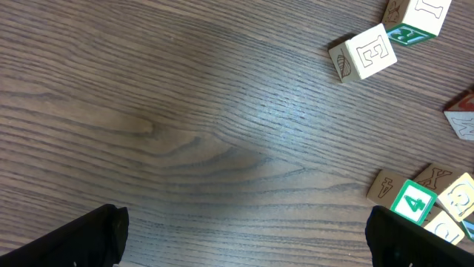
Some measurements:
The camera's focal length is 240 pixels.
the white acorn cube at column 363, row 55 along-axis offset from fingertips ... 0.11 meters.
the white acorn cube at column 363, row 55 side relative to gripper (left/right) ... Right.
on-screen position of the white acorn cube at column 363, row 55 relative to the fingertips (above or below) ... Above.
